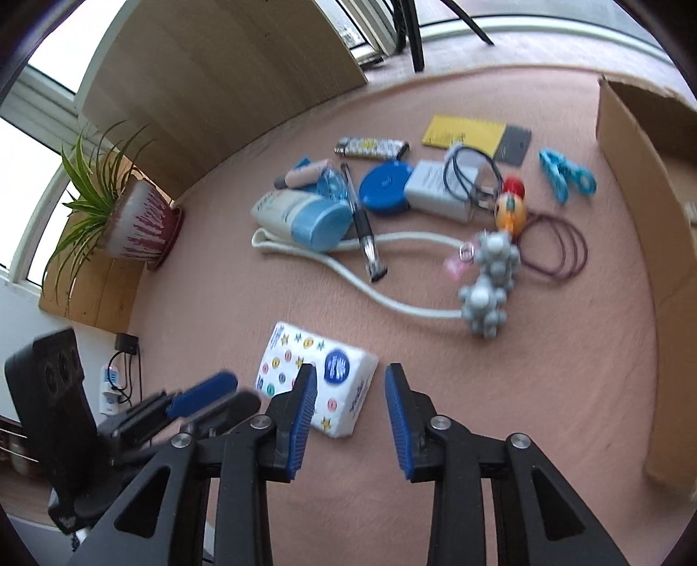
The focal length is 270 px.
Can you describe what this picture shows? A robotic gripper is held over a pinkish-brown surface scattered with small household items, with a potted plant and a cardboard box at the sides.
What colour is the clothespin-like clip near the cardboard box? The clip is turquoise blue.
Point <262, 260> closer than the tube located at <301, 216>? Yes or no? No
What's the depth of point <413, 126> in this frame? Roughly 0.213 m
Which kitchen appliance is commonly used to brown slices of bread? A toaster
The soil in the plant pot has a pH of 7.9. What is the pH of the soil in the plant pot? The soil has a pH of 7.9.
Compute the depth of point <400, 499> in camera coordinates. Roughly 0.128 m
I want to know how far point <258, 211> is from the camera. Roughly 0.252 m
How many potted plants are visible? There is one potted plant.
